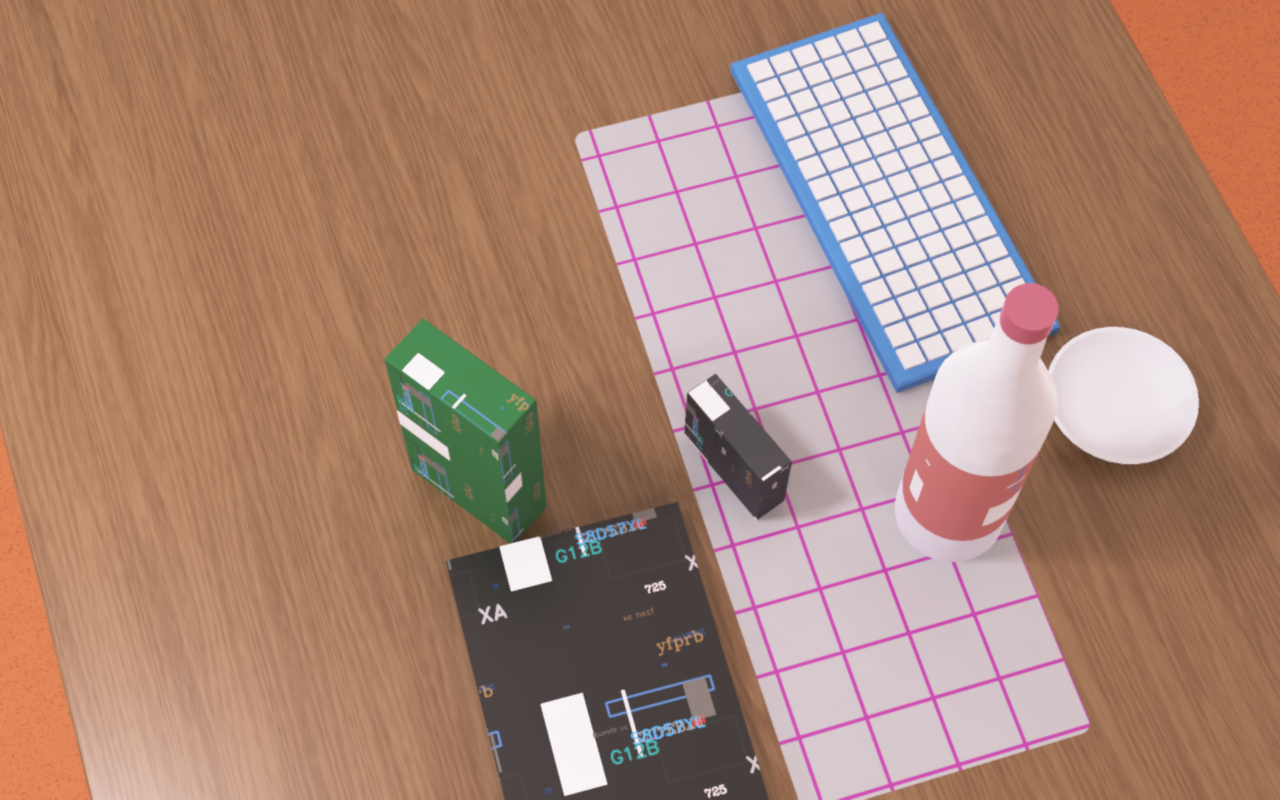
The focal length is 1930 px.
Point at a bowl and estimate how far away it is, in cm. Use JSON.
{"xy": [1123, 395], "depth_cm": 138.2}
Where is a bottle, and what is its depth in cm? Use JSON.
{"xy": [980, 433], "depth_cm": 115.5}
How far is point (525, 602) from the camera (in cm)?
129.8
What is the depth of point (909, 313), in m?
1.394
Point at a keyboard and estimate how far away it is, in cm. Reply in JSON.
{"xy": [885, 193], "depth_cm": 143.8}
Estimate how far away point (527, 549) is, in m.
1.314
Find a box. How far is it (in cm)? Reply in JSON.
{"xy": [468, 430], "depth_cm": 119.6}
